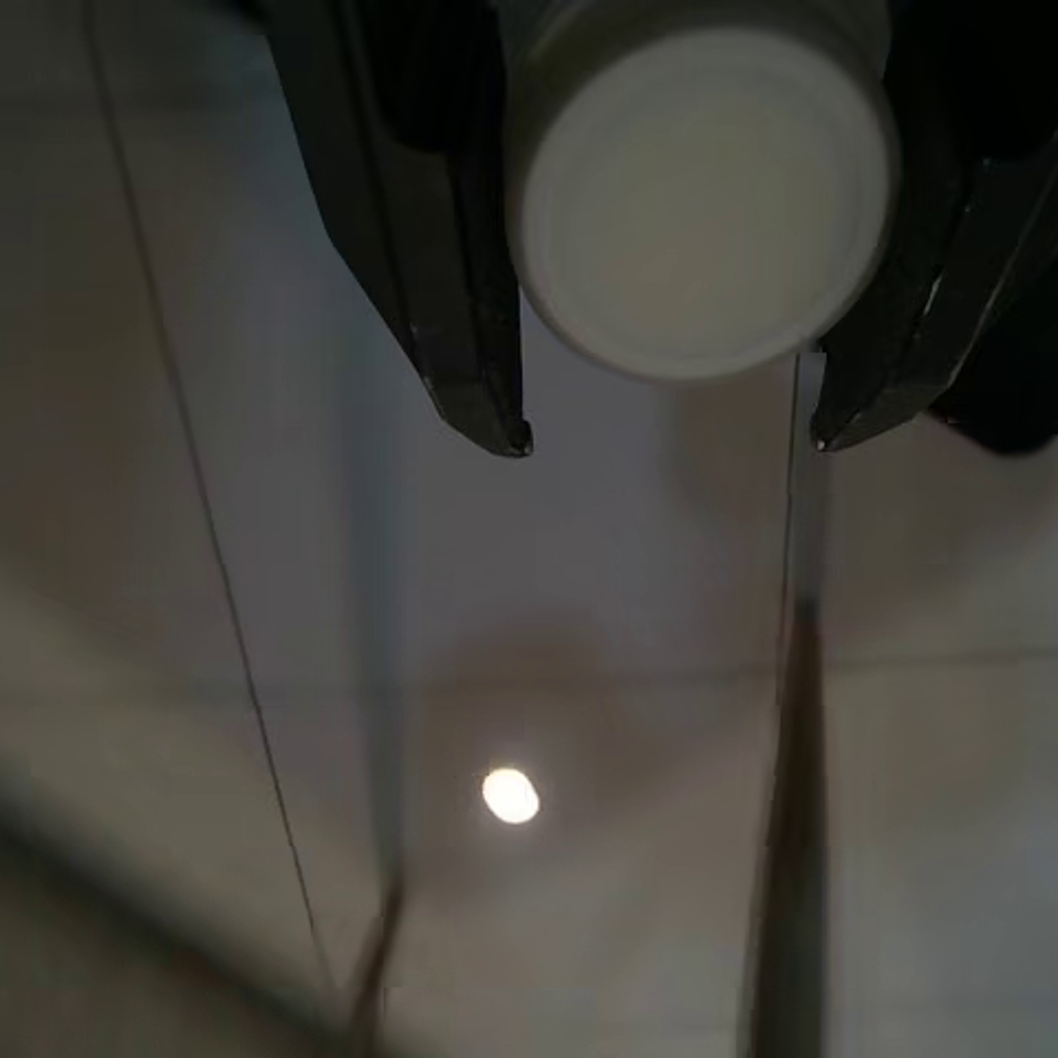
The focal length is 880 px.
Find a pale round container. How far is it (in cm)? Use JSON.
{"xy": [706, 148], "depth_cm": 7.2}
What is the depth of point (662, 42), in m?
0.065
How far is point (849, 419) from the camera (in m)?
0.094
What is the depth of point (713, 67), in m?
0.069
